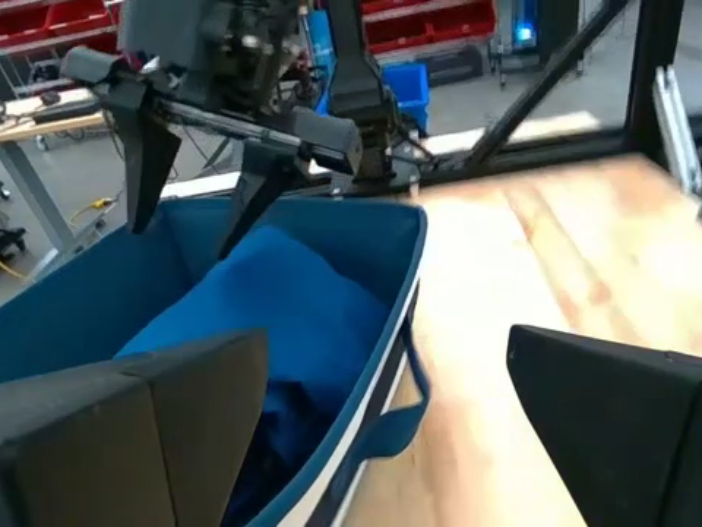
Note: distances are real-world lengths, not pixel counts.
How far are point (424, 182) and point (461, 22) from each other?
138.63 inches

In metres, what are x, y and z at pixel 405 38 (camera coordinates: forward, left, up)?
(3.691, -0.428, 1.750)

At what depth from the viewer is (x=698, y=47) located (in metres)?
3.160

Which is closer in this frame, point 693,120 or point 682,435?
point 682,435

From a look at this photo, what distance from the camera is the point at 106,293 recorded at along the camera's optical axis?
0.348 metres

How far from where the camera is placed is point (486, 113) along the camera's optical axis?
3.129m

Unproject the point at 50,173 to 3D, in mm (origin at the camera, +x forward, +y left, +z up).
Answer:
(3654, 2337, 699)

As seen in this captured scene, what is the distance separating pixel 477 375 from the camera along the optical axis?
0.383m

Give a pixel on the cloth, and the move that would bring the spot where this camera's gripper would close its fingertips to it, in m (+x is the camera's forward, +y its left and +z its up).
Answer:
(272, 315), offset (0.191, 0.060, -0.013)

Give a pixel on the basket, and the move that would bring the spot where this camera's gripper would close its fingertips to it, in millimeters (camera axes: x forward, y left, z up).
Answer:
(383, 273), offset (264, -16, 12)

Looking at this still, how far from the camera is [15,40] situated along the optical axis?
13.335 feet

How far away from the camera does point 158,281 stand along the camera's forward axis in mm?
391

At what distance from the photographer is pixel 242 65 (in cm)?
25.2

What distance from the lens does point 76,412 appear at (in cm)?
4.4

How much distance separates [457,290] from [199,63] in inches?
12.95

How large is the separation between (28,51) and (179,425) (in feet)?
17.384

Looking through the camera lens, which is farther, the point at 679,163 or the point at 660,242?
the point at 679,163

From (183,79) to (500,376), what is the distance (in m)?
0.309

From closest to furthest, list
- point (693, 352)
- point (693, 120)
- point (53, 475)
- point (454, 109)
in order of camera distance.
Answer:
point (53, 475) < point (693, 352) < point (693, 120) < point (454, 109)
